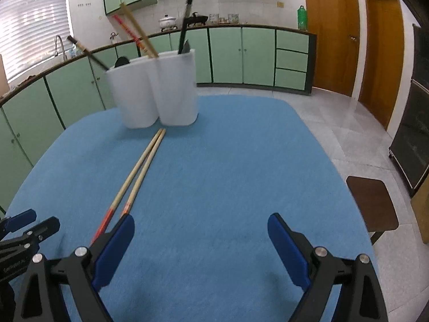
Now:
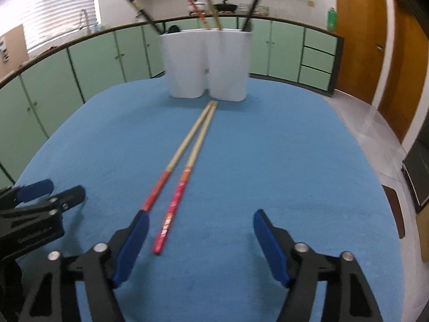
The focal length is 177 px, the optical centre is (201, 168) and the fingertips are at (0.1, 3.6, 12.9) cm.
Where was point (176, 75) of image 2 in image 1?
[127, 107]
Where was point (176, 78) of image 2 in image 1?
[127, 110]
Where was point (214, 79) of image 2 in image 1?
[161, 106]
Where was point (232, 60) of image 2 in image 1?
[174, 85]
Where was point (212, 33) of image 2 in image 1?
[149, 62]
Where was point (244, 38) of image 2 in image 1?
[182, 61]
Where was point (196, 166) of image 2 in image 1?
[135, 202]
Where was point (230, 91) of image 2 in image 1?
[178, 116]
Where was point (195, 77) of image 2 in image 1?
[144, 106]
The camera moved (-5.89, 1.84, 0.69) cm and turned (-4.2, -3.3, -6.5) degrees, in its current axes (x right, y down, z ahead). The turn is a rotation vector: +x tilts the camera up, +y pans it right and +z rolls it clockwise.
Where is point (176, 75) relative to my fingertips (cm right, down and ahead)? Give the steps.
In image 1: (127, 107)
Lens distortion: too large to triangulate
Depth ≈ 26.7 cm
Right of the camera ≈ -4.2 cm
Down from the camera ≈ -15.8 cm
From the fingertips = (right, down, depth) − fingertips = (-4.2, -15.8, 26.7) − (0.1, 3.6, 12.9) = (-4.3, -19.4, 13.8) cm
If I closed now, would that point be between the fingertips? no
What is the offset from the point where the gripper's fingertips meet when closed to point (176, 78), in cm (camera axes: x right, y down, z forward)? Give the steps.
In image 1: (127, 110)
Lens distortion: too large to triangulate
Depth ≈ 27.3 cm
Right of the camera ≈ -4.3 cm
Down from the camera ≈ -15.6 cm
From the fingertips = (right, down, depth) − fingertips = (-4.3, -15.6, 27.3) − (0.1, 3.6, 12.9) = (-4.4, -19.2, 14.4) cm
If I closed now, would that point be between the fingertips? no
